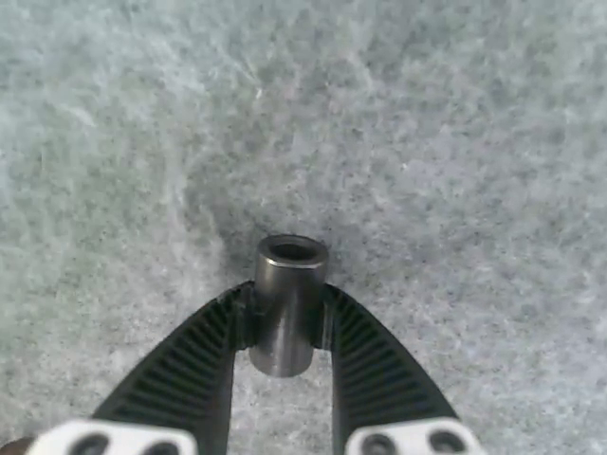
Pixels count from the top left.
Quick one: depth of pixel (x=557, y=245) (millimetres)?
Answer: Roughly 120 mm
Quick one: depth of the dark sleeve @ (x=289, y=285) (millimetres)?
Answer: Roughly 107 mm
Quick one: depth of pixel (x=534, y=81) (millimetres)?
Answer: Roughly 107 mm
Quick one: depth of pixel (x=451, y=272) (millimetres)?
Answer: Roughly 124 mm
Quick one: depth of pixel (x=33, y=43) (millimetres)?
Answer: Roughly 110 mm
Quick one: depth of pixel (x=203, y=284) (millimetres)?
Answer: Roughly 130 mm
